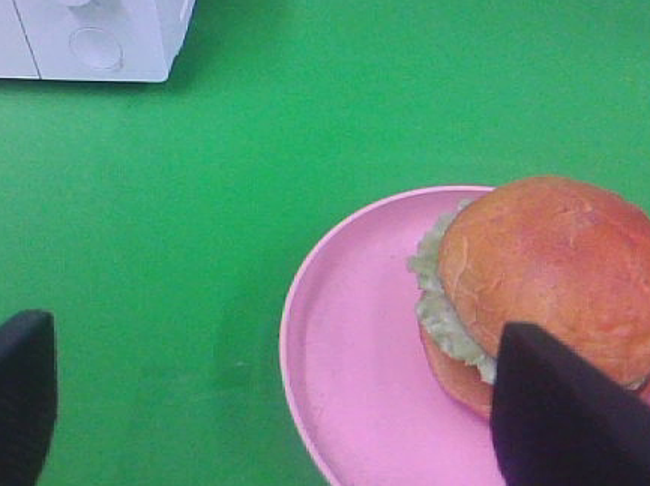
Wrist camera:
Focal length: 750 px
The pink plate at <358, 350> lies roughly 279 millimeters from the fingertips.
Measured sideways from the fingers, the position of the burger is 115 millimeters right.
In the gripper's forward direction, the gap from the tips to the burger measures 165 millimeters.
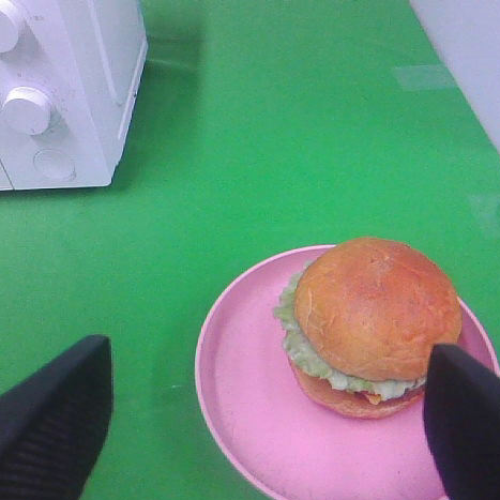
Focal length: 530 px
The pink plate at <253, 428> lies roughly 261 millimeters from the fingertips.
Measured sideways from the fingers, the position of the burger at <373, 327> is 61 millimeters right.
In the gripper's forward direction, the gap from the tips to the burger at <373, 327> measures 171 millimeters.
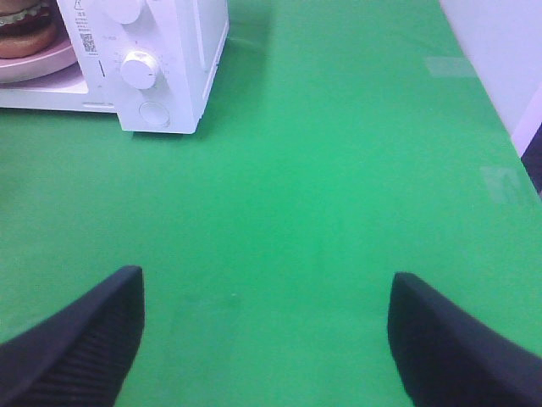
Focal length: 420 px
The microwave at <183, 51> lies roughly 379 millimeters from the fingertips.
